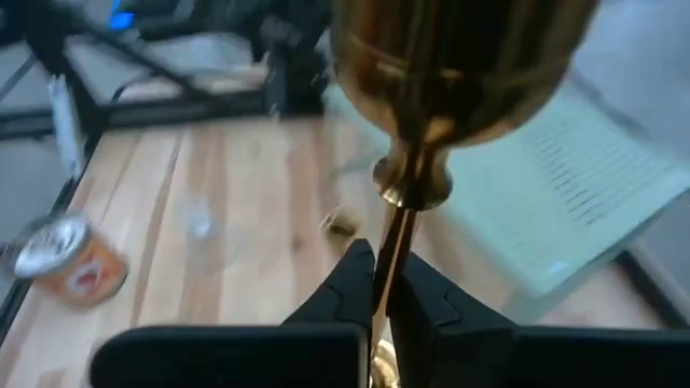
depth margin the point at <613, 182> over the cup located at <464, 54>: 10 inches
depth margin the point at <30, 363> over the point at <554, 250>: 4 inches
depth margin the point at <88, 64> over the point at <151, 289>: 6 inches
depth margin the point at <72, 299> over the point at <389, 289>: 12 inches
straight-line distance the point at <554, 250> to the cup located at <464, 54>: 11 inches
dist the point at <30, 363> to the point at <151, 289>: 5 inches
